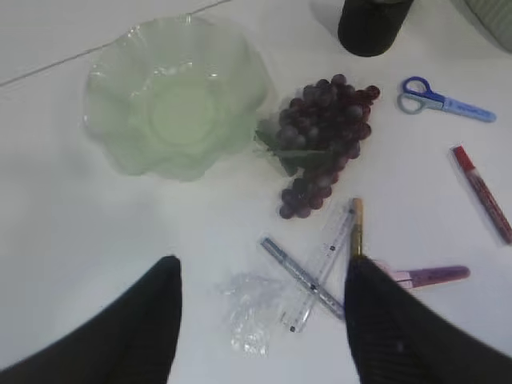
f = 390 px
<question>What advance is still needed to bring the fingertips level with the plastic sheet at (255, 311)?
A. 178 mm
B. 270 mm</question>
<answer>B</answer>
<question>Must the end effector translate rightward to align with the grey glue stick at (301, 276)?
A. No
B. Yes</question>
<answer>B</answer>
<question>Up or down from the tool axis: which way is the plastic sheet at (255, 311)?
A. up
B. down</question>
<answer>B</answer>
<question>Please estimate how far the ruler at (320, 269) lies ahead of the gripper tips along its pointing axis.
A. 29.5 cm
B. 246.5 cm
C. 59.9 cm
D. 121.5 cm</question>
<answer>A</answer>
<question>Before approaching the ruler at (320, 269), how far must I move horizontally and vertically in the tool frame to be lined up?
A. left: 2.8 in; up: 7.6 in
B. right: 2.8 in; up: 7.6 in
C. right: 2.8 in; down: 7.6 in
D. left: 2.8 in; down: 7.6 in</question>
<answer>C</answer>
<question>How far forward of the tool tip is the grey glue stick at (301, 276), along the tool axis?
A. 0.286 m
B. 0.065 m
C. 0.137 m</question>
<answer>A</answer>
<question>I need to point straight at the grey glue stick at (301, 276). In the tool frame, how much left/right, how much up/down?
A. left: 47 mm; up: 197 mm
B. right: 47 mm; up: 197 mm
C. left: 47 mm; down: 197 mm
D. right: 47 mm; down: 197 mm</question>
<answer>D</answer>
